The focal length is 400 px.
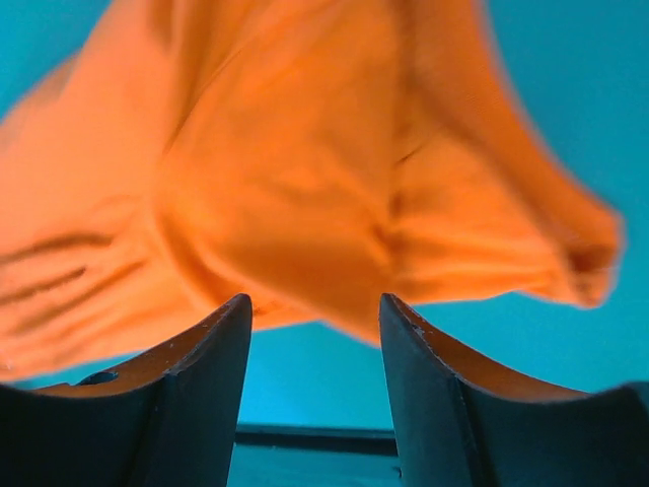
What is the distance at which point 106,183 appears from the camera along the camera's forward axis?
0.788 ft

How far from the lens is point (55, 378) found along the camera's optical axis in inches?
18.10

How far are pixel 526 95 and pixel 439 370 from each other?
120 millimetres

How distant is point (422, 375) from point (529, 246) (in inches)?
4.69

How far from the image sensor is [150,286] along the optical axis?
0.907 ft

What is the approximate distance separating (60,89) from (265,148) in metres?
0.121

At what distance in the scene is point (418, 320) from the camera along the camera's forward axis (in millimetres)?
115

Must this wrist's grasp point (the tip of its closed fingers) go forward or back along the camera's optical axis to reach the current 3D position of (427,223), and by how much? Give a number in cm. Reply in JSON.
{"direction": "forward", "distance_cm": 4.1}

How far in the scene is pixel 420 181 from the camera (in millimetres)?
177

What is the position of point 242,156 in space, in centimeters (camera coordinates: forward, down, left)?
(19.6, -4.4, 4.0)

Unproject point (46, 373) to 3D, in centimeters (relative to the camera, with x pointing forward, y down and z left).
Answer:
(45.6, 14.7, 32.3)

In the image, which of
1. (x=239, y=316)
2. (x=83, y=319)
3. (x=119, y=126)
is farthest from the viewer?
(x=83, y=319)

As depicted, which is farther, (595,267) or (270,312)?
(270,312)

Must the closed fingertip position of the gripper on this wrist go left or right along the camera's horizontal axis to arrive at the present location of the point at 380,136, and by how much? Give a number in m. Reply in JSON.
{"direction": "right", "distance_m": 0.028}

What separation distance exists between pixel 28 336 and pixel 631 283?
504 mm

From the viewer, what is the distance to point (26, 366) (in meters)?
0.460

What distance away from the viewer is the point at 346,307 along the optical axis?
22.3 centimetres

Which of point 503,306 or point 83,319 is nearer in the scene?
point 503,306

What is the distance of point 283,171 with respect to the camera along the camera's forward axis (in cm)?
19.1

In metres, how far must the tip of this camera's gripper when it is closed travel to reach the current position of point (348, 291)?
0.074

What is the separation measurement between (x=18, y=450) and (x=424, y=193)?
166mm

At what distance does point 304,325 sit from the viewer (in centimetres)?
27.2

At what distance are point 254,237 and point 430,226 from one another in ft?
0.310

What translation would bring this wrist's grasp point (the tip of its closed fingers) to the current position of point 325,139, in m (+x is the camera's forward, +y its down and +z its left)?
(0.029, -0.068, -0.004)

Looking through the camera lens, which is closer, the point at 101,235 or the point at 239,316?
the point at 239,316

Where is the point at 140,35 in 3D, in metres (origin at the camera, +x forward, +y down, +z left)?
(0.176, -0.095, 0.083)

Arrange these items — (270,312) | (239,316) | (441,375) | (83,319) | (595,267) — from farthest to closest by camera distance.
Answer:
(83,319) → (270,312) → (595,267) → (239,316) → (441,375)
